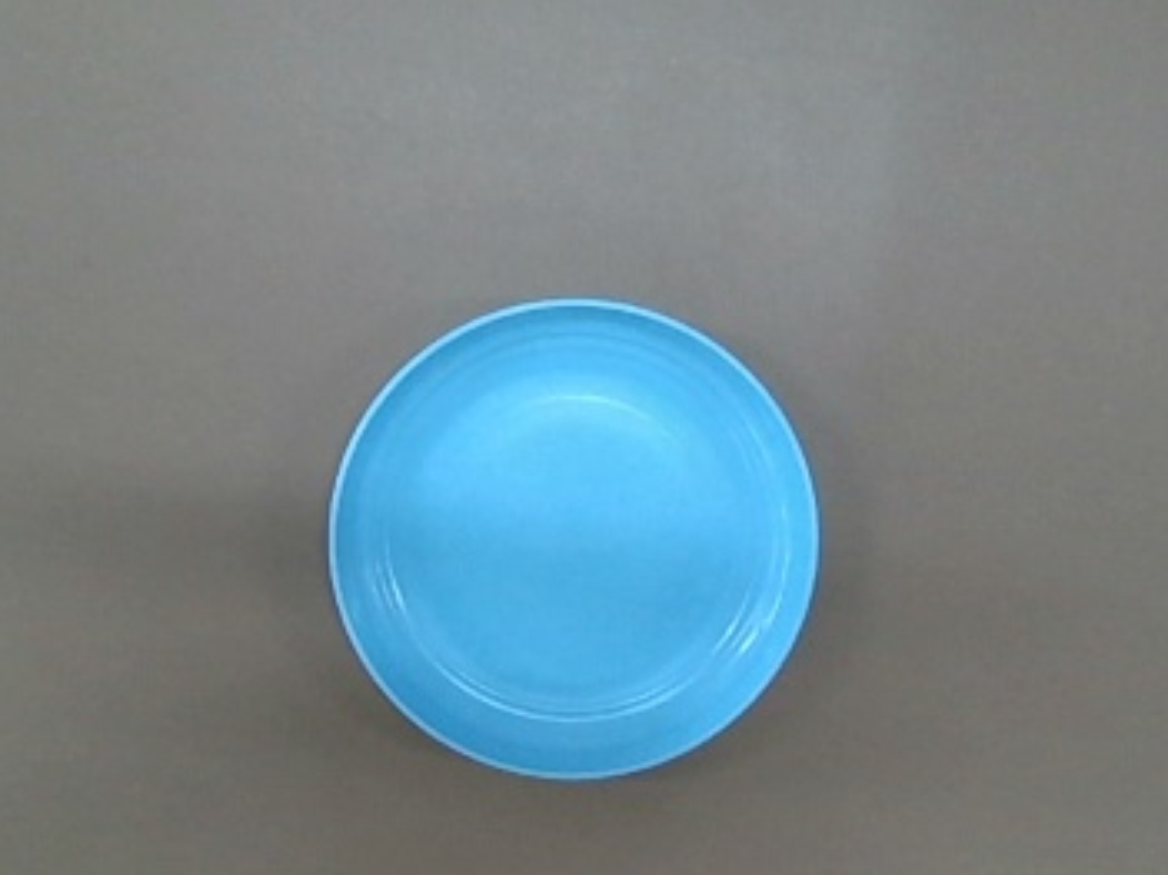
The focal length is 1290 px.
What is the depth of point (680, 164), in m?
0.524
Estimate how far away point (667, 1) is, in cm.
51.5
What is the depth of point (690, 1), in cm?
51.5
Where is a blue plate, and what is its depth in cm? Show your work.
Location: (577, 500)
Edge pixels: (331, 538), (816, 538)
Apparent span = 816 - 331 = 485 px
Real span ≈ 19.6 cm
Depth = focal length * real span / apparent span = 1290 * 19.6 / 485 = 52.1 cm
